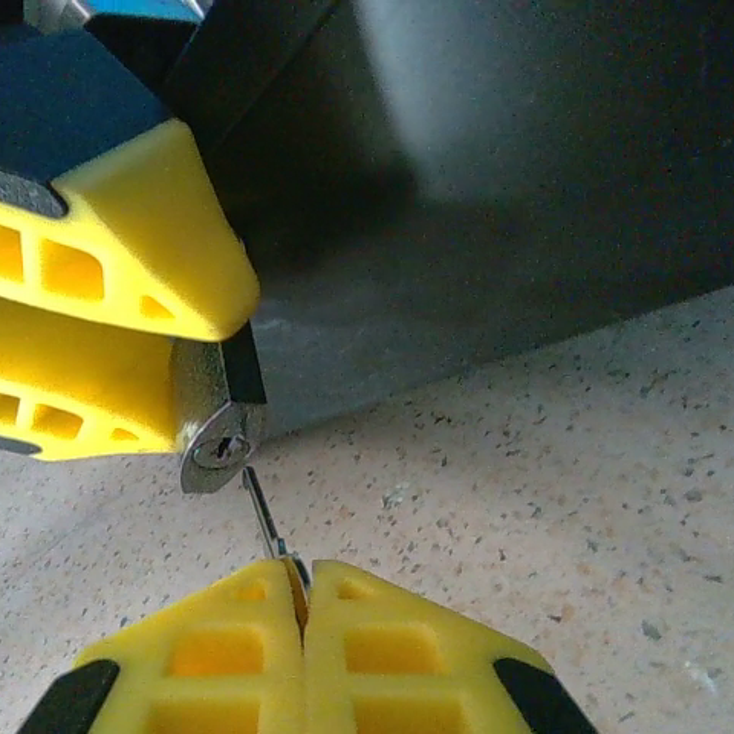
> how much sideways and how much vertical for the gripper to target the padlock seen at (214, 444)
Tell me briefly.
The move is 16 millimetres left and 11 millimetres up.
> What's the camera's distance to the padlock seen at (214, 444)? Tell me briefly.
112 millimetres.
